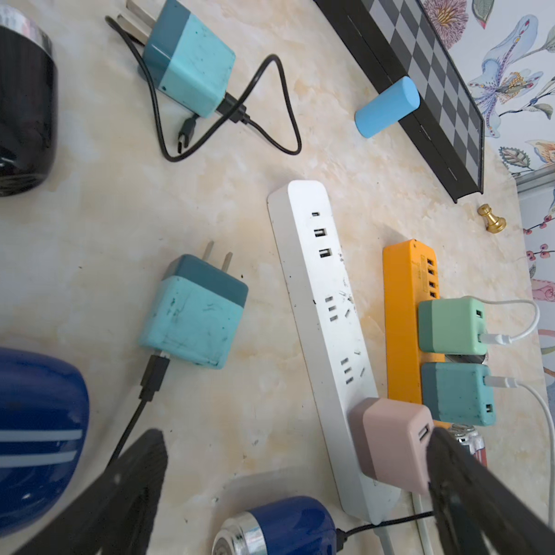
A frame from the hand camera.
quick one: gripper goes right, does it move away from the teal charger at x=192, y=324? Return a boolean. True
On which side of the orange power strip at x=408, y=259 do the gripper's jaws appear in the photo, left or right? Left
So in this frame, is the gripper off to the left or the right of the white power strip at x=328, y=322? Left
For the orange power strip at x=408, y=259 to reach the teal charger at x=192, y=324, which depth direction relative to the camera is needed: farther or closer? Closer
